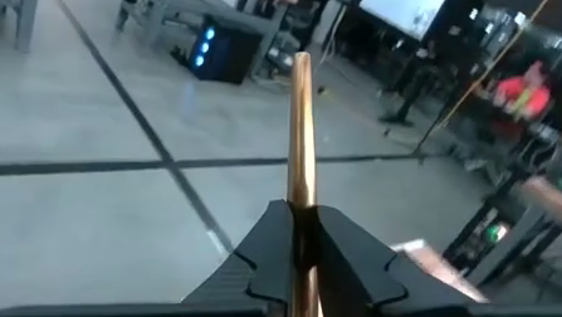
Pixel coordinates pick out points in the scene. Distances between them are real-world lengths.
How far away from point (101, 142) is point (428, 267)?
176.8cm

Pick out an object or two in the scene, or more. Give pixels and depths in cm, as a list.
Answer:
- slim all-gold utensil [301,135]: 10.4 cm

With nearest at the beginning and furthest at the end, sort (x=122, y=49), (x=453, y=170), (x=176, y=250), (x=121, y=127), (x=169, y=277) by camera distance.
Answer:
(x=169, y=277), (x=176, y=250), (x=121, y=127), (x=122, y=49), (x=453, y=170)

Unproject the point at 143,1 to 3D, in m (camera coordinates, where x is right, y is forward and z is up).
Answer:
(-1.184, 3.428, 1.348)

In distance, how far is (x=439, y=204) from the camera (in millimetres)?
3302

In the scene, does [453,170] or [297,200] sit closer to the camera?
[297,200]

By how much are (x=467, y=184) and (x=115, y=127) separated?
128.93 inches

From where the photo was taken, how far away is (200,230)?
1816 millimetres

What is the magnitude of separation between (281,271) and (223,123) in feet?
9.20

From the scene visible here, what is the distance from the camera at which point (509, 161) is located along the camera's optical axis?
4048 millimetres

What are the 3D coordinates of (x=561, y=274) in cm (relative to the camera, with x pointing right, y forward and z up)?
(164.9, 245.3, -68.5)

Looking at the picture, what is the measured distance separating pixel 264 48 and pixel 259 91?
15.86 inches

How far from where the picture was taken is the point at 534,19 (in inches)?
163.26

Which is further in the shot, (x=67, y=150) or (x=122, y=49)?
(x=122, y=49)

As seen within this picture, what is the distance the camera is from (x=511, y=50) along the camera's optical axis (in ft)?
13.86

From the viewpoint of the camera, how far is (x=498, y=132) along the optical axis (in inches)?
164.13

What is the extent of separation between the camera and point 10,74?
7.085 ft

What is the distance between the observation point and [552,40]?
157.48 inches
